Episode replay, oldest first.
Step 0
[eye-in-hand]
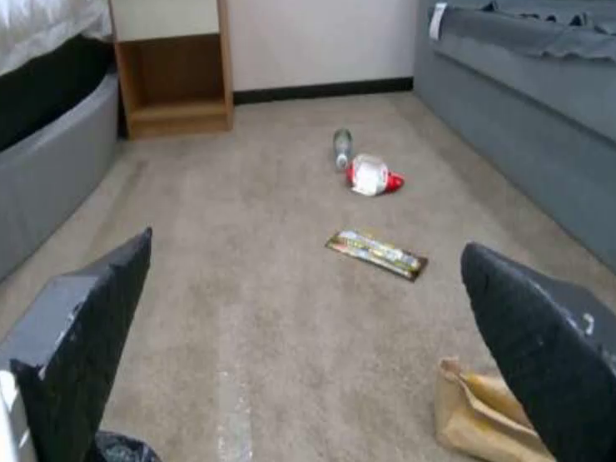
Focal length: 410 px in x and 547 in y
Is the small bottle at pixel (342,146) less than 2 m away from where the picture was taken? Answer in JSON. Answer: {"result": true}
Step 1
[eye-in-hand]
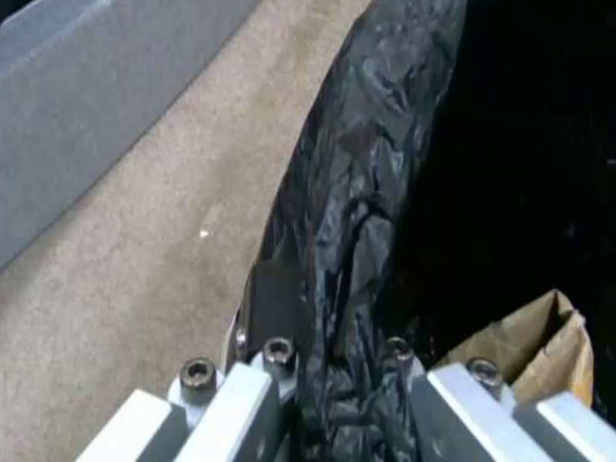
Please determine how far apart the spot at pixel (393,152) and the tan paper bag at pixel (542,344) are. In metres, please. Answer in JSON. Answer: {"result_m": 0.168}
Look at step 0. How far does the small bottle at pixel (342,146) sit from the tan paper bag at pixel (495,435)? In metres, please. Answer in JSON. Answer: {"result_m": 0.859}
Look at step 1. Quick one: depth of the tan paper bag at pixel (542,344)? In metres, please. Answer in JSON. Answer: {"result_m": 0.229}
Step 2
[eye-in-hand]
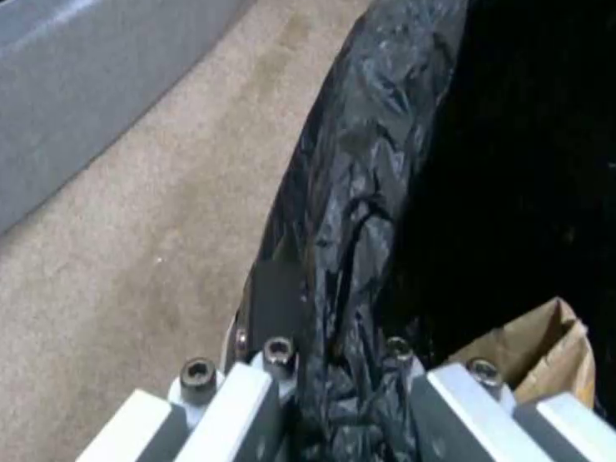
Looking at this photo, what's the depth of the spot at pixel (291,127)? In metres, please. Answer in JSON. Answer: {"result_m": 0.655}
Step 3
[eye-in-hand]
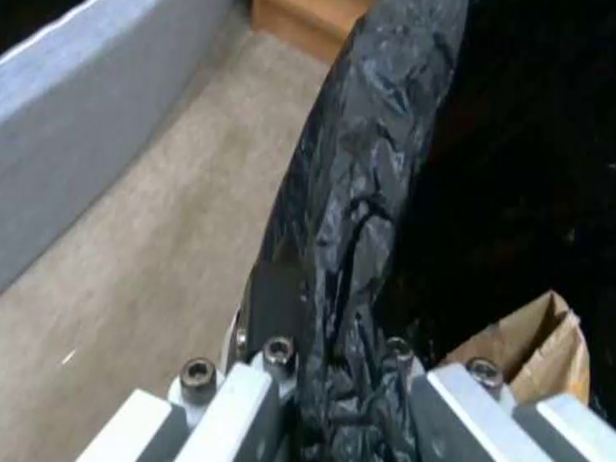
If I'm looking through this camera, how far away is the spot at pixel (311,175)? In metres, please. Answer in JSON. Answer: {"result_m": 0.121}
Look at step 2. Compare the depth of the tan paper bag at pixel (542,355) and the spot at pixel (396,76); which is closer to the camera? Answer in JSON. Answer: {"result": "spot at pixel (396,76)"}
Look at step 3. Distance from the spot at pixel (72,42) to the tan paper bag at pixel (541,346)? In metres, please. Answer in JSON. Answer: {"result_m": 0.461}
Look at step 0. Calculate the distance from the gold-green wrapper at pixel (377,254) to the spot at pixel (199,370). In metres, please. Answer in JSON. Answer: {"result_m": 0.429}
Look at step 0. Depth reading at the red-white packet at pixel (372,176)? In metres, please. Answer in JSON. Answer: {"result_m": 1.122}
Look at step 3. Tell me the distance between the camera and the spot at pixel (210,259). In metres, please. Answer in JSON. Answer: {"result_m": 0.525}
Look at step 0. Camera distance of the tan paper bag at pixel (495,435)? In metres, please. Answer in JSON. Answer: {"result_m": 0.518}
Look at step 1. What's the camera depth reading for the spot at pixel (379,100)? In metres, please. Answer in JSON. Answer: {"result_m": 0.119}
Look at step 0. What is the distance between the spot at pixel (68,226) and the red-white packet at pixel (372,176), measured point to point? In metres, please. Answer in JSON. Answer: {"result_m": 0.811}
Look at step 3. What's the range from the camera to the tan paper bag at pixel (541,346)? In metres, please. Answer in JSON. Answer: {"result_m": 0.218}
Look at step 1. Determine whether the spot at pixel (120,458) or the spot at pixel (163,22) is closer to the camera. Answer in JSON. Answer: {"result": "spot at pixel (120,458)"}
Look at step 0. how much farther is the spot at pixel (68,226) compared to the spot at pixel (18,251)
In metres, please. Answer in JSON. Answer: {"result_m": 0.147}
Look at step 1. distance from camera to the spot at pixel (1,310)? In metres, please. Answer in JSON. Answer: {"result_m": 0.442}
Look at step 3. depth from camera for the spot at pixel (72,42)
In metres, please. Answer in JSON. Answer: {"result_m": 0.414}
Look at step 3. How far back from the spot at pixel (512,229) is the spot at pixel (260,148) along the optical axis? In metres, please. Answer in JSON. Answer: {"result_m": 0.391}
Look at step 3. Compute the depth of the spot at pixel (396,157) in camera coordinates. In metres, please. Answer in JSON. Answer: {"result_m": 0.113}
